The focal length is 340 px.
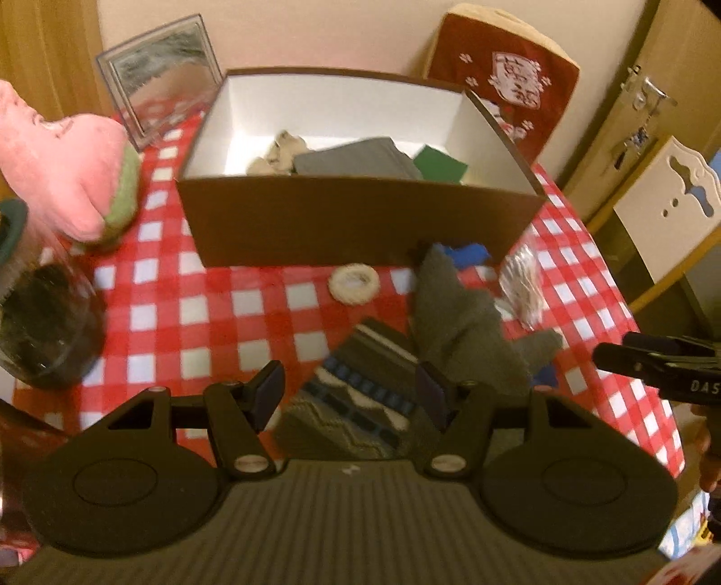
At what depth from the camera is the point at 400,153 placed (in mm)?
393

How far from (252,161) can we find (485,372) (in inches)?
15.17

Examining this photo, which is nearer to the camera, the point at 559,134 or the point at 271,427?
the point at 271,427

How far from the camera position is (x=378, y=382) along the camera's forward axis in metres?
0.271

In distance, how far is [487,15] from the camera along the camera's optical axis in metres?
0.374

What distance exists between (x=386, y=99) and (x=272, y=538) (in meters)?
0.495

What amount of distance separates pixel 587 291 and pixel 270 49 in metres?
0.675

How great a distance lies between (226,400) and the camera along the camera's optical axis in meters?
0.087

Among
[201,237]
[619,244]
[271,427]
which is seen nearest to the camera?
[271,427]

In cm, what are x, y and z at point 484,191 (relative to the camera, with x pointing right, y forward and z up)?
(11.8, 27.0, 8.3)

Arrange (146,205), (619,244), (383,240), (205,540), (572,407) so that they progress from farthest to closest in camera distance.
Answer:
(619,244) > (146,205) > (383,240) > (572,407) > (205,540)

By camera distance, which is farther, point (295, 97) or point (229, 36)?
point (229, 36)

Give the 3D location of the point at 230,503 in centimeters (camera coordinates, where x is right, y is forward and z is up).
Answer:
(-2.1, 4.7, -3.8)

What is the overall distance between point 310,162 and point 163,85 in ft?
0.963

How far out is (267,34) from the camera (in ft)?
1.578

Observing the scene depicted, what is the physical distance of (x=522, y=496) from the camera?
0.046m

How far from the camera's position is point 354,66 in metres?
0.577

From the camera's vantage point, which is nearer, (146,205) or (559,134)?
(146,205)

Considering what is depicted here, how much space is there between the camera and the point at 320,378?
268 mm

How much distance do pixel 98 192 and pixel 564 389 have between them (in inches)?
20.71

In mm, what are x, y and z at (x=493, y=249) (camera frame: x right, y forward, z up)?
(160, 350, 40)

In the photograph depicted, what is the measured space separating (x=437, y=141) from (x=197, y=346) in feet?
1.483

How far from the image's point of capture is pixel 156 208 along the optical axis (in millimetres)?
358
